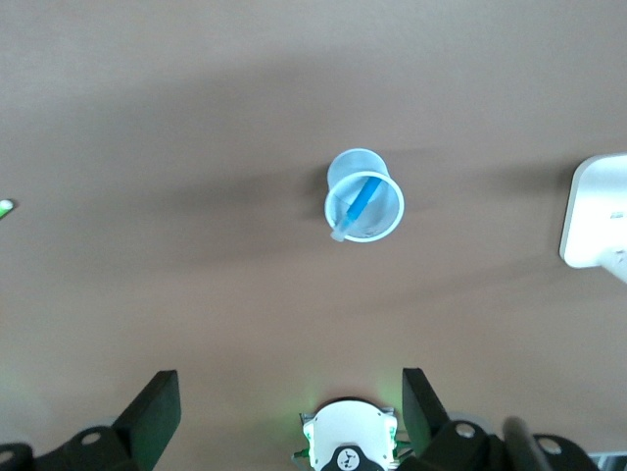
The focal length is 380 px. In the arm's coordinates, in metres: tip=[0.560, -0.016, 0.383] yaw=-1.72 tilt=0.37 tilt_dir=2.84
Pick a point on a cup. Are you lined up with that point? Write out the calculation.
Cup: pixel (392, 196)
Where the gripper would land: (320, 148)
Error right in the image ≈ 0.089 m
Error up in the image ≈ -0.043 m
Image right, in the arm's axes = (cos(yaw), sin(yaw)) = (cos(-1.72), sin(-1.72)) = (-0.149, -0.989)
Image up, in the arm's axes = (-sin(yaw), cos(yaw)) = (0.989, -0.149)
Move = error right · image right + error up · image up = 0.089 · (-0.149, -0.989) + (-0.043) · (0.989, -0.149) = (-0.056, -0.082) m
Goal = tip + move = (0.560, -0.016) + (-0.056, -0.082) = (0.504, -0.098) m
Length of the move = √((-0.056)² + (-0.082)²) = 0.099 m
Lined up (within 0.02 m)? 0.099 ≥ 0.02, so no
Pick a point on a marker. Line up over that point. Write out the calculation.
Marker: pixel (362, 200)
Where the gripper would land: (320, 148)
Error right in the image ≈ 0.054 m
Error up in the image ≈ -0.050 m
Image right, in the arm's axes = (cos(yaw), sin(yaw)) = (cos(-1.72), sin(-1.72)) = (-0.149, -0.989)
Image up, in the arm's axes = (-sin(yaw), cos(yaw)) = (0.989, -0.149)
Move = error right · image right + error up · image up = 0.054 · (-0.149, -0.989) + (-0.050) · (0.989, -0.149) = (-0.057, -0.046) m
Goal = tip + move = (0.560, -0.016) + (-0.057, -0.046) = (0.503, -0.062) m
Length of the move = √((-0.057)² + (-0.046)²) = 0.073 m
Lined up already (within 0.02 m)? 0.073 ≥ 0.02, so no
